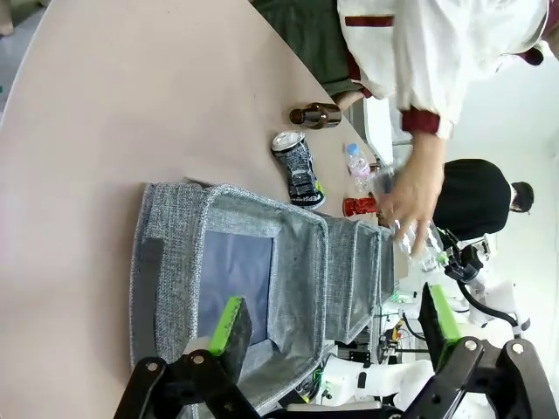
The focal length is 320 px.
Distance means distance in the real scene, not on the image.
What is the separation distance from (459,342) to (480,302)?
0.911 meters

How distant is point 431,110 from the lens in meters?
0.435

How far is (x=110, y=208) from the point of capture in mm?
250

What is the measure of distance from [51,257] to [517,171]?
3758 millimetres

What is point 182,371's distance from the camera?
0.095 m

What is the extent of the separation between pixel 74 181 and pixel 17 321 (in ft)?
0.402

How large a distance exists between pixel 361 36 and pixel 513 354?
0.699m

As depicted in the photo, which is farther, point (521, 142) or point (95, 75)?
point (521, 142)

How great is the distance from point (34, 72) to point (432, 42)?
51.0cm

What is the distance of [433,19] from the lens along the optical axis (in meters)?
0.388

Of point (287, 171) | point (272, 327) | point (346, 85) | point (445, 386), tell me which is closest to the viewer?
point (445, 386)

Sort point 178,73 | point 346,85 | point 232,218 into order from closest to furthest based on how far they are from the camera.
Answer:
point 178,73 → point 232,218 → point 346,85

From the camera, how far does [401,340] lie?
222.1 centimetres

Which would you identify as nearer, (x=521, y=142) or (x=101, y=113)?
(x=101, y=113)

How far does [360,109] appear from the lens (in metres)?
1.169

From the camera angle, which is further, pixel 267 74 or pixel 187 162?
pixel 267 74

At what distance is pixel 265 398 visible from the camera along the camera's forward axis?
30.8 cm

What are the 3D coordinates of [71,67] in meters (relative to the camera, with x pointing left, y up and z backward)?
(0.176, 0.124, -0.206)

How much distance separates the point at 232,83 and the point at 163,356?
34.7 centimetres

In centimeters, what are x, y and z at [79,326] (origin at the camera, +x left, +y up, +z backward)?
(16.7, -9.3, -21.4)

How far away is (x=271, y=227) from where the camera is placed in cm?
46.5

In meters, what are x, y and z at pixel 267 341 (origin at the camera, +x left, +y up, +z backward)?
(0.018, -0.193, -0.453)

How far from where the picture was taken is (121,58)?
251mm
